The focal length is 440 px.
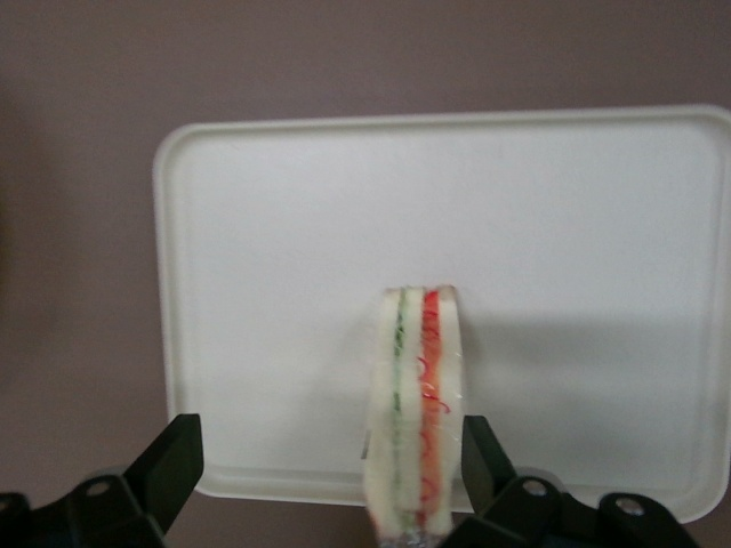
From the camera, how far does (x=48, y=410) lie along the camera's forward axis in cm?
34.7

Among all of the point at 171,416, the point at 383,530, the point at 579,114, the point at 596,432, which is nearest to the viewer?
the point at 383,530

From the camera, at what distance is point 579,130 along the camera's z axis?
281 mm

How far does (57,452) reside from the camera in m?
0.350

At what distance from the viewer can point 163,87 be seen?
30.9cm

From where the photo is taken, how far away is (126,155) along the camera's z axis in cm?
31.7

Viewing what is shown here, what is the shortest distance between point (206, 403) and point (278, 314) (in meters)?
0.090

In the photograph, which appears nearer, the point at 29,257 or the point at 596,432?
the point at 596,432

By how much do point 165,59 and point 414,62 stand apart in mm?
173

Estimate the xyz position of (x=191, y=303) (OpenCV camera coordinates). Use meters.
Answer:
(-0.129, 0.017, 0.321)

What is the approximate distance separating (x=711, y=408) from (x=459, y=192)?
0.218 m

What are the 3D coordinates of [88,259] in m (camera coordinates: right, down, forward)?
(-0.210, -0.015, 0.329)

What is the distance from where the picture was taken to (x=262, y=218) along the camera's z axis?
309 millimetres

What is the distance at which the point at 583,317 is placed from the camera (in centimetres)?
29.3

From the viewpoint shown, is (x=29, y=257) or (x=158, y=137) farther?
(x=29, y=257)

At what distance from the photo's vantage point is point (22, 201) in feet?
1.084

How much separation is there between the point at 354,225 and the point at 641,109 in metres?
0.195

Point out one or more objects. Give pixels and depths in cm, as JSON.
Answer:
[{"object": "sandwich", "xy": [417, 412], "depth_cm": 24.3}]
